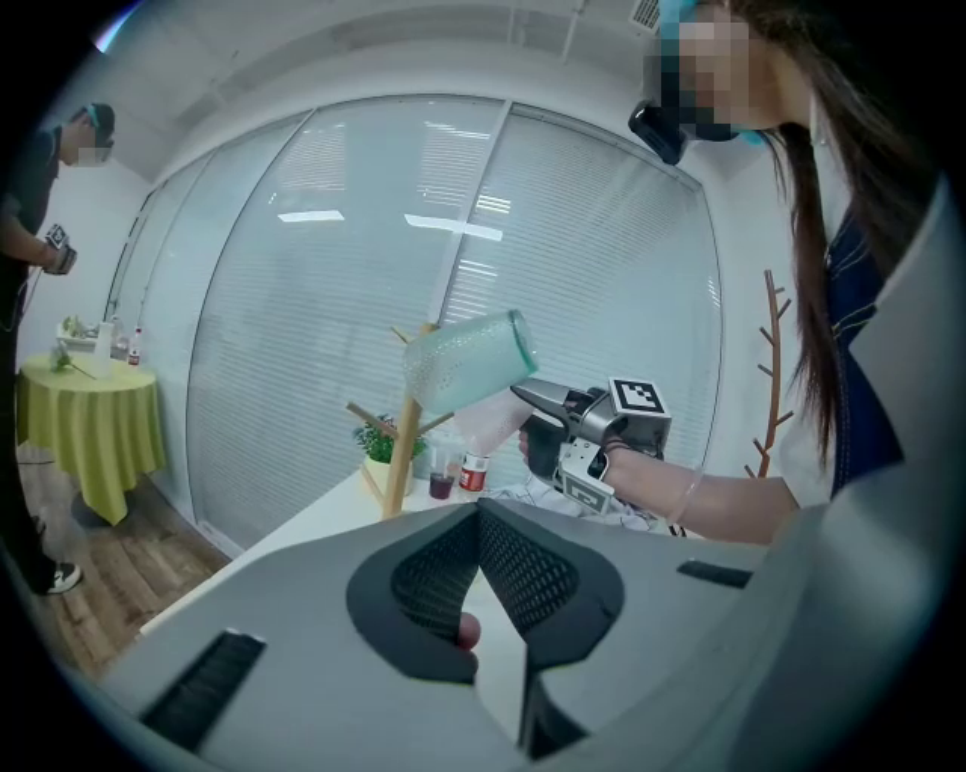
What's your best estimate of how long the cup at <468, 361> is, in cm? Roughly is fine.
about 11 cm
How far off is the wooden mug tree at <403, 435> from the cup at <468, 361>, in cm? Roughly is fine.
about 12 cm
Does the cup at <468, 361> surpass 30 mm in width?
yes
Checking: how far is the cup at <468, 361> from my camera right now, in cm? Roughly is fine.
about 17 cm
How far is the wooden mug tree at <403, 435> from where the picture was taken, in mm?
about 229 mm
